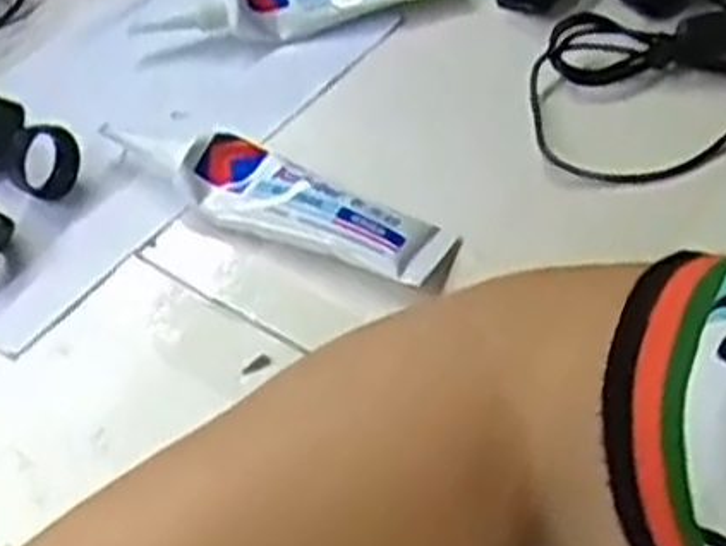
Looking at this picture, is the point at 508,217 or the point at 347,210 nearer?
the point at 347,210

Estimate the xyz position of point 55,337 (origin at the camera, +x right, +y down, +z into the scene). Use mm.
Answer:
(-110, 23, 443)

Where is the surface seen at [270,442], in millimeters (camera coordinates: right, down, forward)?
(-20, 37, 266)

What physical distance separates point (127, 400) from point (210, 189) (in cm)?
9.5

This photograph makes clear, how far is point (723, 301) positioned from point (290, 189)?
245 mm

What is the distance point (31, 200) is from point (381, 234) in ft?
0.453

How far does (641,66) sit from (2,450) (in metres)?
0.301

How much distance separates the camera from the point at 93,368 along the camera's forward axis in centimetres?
43.2

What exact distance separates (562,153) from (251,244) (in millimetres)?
127

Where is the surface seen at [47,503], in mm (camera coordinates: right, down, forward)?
(-103, 76, 401)

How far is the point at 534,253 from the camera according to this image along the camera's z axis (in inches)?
20.68

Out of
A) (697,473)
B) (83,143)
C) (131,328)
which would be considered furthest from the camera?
(83,143)

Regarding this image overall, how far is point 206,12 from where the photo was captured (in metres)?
0.533

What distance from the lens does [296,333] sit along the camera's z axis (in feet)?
1.424

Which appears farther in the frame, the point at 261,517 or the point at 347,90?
the point at 347,90

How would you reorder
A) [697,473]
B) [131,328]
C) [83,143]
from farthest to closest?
[83,143] > [131,328] > [697,473]

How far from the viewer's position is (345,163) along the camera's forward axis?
54.6cm

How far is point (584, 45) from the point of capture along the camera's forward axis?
0.516 metres

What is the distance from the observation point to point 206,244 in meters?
0.469

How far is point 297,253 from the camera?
45.7 centimetres

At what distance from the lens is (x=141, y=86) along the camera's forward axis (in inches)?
21.15

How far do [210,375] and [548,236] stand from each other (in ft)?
0.545
